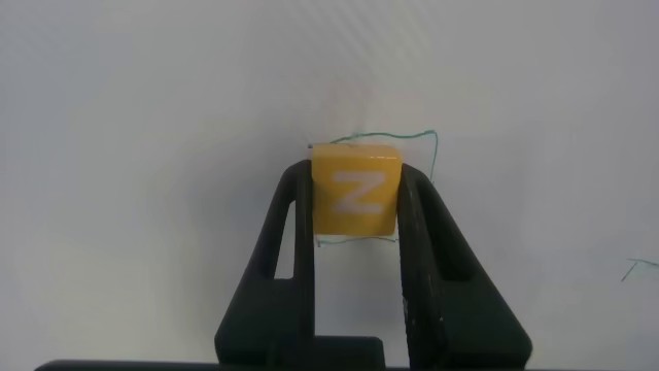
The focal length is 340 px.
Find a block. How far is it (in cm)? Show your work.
Location: (355, 169)
Endpoints: (356, 144), (356, 235)
Size in the image = 235 − 144 = 91 px
True size ≈ 3.3 cm
Distance from the camera = focal length × true size ÷ size in the image = 340 × 3.3 ÷ 91 = 12.3 cm
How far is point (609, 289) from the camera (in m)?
0.172
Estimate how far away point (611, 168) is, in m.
0.144
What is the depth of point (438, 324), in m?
0.070
